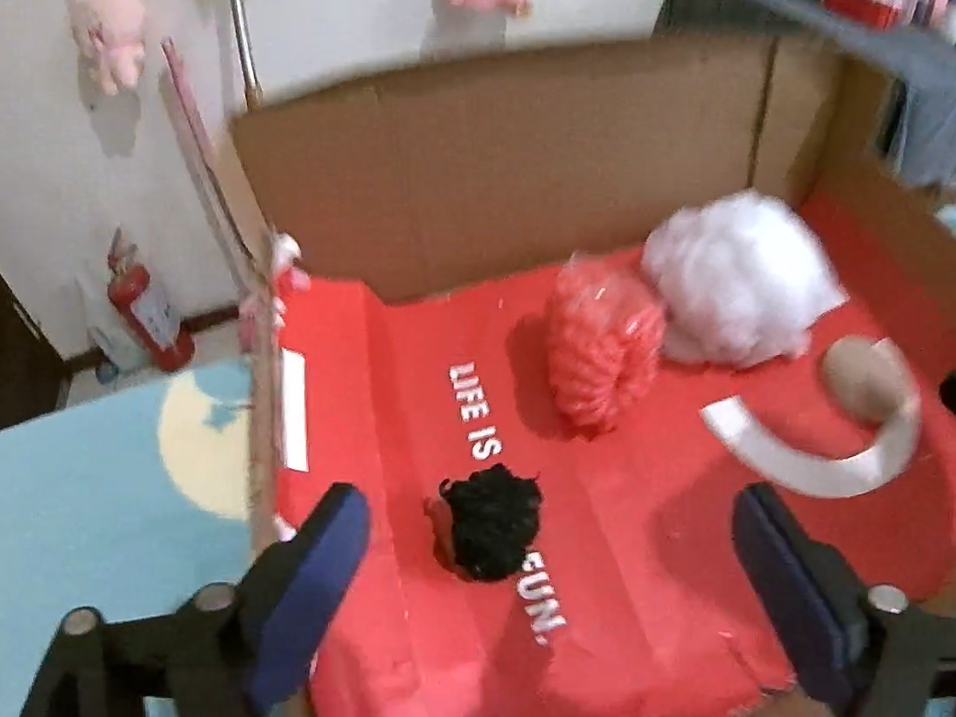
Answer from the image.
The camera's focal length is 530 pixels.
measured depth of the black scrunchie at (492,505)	18.8 cm
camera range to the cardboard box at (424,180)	24.7 cm
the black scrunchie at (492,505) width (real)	3.3 cm
